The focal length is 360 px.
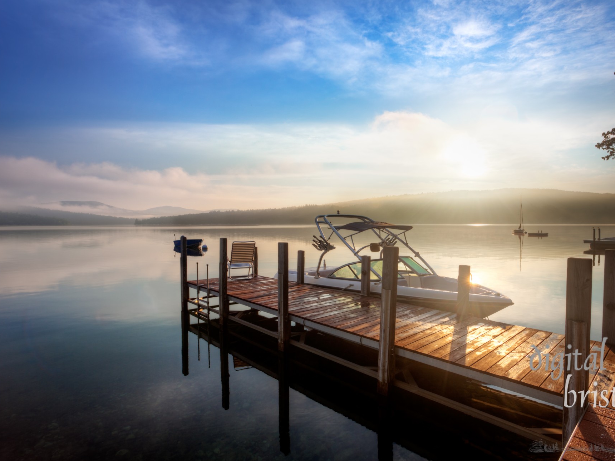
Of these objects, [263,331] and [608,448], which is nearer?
[608,448]

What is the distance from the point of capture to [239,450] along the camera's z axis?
5.99 meters

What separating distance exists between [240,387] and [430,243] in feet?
160

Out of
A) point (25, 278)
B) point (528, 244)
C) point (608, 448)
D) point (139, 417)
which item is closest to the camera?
point (608, 448)

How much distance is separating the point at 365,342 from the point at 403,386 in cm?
95

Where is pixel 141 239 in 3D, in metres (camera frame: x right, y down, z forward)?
(-31.03, 1.83, 67.68)

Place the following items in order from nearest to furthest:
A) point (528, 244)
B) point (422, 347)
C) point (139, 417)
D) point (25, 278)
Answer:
point (422, 347)
point (139, 417)
point (25, 278)
point (528, 244)

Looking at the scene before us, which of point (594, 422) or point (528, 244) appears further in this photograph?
point (528, 244)

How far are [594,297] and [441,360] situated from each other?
652 inches

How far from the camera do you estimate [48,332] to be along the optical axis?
1243 centimetres

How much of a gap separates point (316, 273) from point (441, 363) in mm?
6735

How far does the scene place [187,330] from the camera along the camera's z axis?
12.2 meters

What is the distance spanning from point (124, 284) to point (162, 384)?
15.6 metres

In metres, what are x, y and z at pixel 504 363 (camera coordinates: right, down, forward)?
(2.78, 1.89, 5.02)

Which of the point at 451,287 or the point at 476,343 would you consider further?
the point at 451,287

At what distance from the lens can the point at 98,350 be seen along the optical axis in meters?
10.6

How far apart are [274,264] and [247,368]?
19.5 meters

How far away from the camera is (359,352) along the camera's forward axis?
9693mm

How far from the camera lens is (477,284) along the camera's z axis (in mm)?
9126

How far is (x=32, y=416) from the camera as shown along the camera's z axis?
22.6 ft

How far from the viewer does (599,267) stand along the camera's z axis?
26.4 metres

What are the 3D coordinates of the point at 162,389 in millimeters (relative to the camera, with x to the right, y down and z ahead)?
(-3293, 3615, 8197)

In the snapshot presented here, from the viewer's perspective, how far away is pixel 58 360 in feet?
32.1
